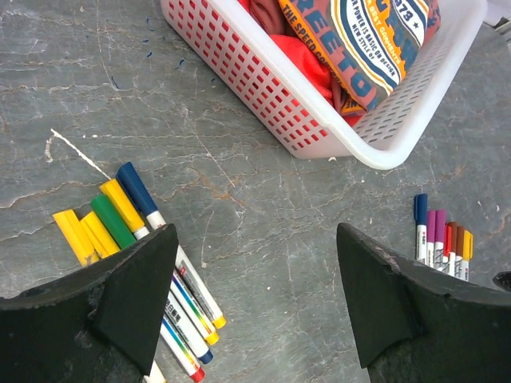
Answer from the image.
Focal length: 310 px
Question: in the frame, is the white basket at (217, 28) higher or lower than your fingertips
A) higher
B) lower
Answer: A)

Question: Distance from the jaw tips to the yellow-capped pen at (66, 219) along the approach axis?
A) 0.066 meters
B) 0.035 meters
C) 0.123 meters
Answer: B)

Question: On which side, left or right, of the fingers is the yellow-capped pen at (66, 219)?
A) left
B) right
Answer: A)

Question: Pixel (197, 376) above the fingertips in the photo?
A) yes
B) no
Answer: B)

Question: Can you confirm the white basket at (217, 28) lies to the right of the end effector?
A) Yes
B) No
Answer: B)

